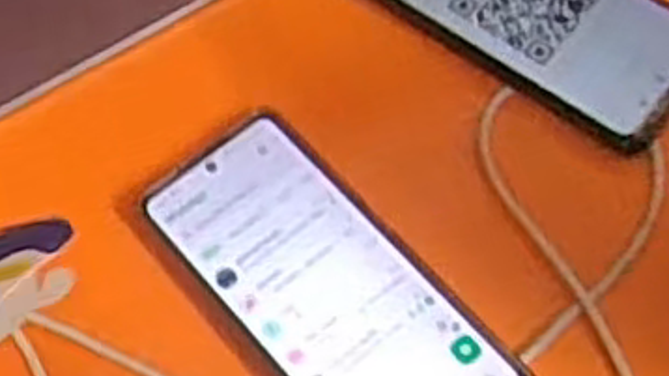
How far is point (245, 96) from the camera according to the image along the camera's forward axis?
0.546 metres

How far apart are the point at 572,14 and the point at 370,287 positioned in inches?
6.40

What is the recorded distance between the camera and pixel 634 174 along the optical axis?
21.33 inches

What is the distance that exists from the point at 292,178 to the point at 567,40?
0.465 ft

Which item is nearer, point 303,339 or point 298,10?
point 303,339

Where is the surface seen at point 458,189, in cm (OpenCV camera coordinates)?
(5.3, 0.1, 53.8)

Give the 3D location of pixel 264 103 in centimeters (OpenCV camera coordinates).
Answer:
(-3.1, -3.8, 54.5)

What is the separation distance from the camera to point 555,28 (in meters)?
0.563

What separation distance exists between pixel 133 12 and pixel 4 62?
6.5cm

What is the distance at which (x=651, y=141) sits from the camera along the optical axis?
540 mm

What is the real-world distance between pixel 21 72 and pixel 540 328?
25.6 centimetres

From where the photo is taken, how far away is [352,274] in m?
0.509

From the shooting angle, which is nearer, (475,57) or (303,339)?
(303,339)

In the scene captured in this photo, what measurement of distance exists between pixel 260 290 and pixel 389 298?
5.3cm

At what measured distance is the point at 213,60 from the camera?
0.553 m

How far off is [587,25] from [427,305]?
0.155 m

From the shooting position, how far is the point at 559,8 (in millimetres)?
568

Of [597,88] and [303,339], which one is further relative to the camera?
[597,88]

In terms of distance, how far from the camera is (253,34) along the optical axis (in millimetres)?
557

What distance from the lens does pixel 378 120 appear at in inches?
21.47

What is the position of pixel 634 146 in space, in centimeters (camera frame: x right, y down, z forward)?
(12.9, -1.8, 54.2)
